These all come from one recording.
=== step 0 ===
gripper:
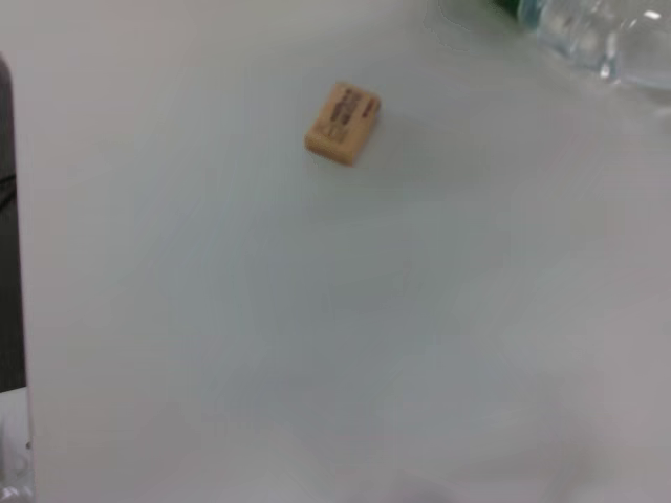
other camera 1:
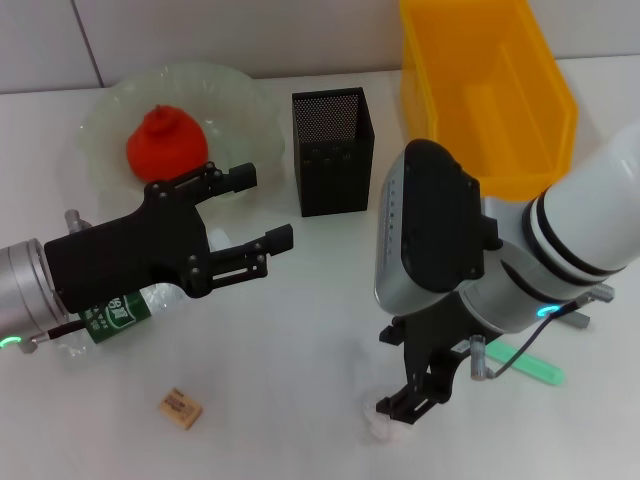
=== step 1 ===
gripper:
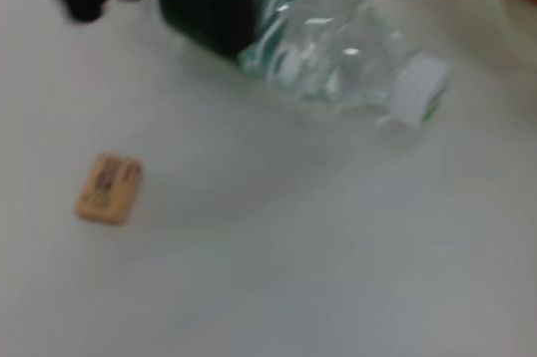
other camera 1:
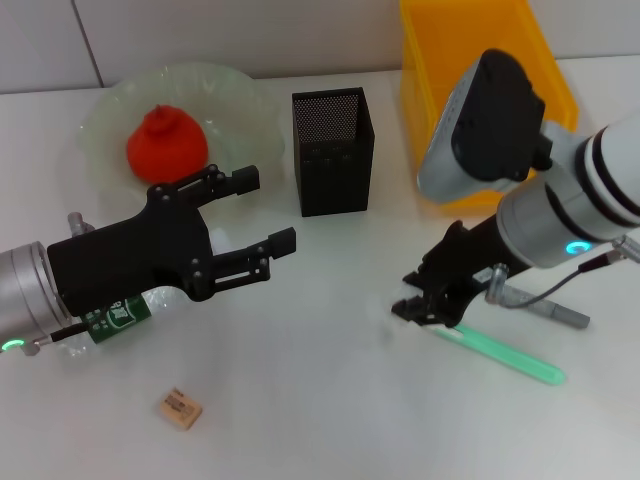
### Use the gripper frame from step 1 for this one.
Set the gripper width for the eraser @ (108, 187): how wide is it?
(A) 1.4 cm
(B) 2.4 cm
(B) 2.4 cm

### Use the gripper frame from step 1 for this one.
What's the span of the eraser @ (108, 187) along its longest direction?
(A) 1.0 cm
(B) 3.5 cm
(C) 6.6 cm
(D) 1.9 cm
(B) 3.5 cm

